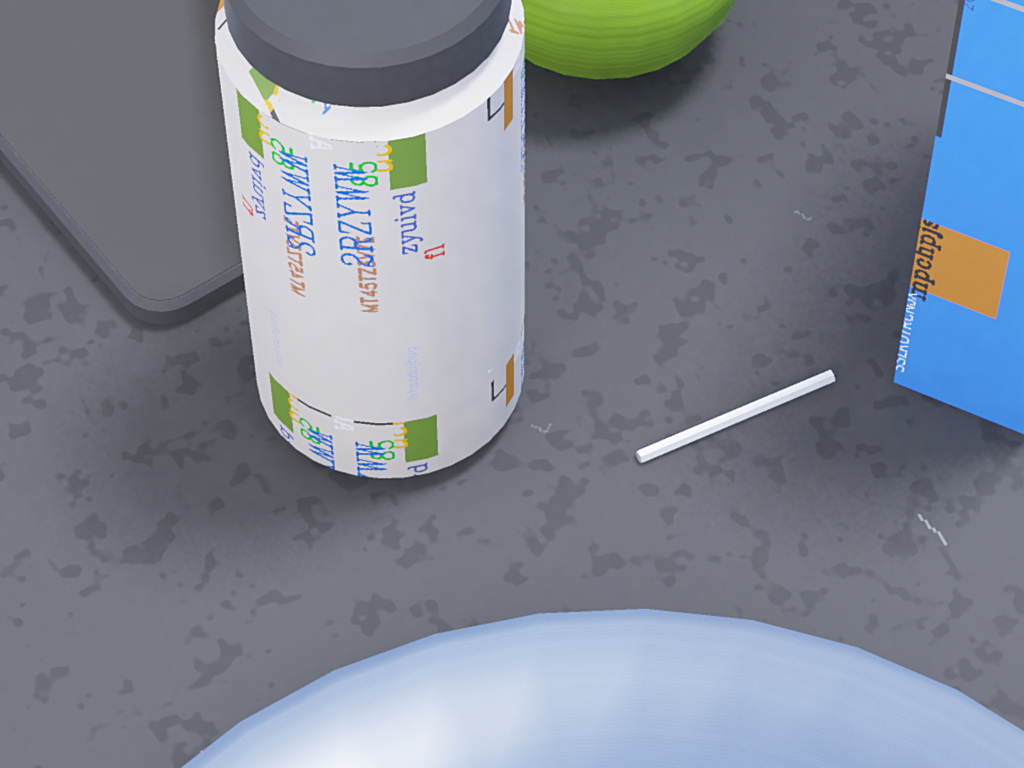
1. How far apart, point to point, are the surface at 498,390 and the surface at 421,207? A rough figure will do.
8 cm
2. distance from camera to the surface at 439,691? A rough figure will do.
62 cm
3. Where along the depth axis is the surface at 421,207, counting from the camera? A rough figure will do.
59 cm
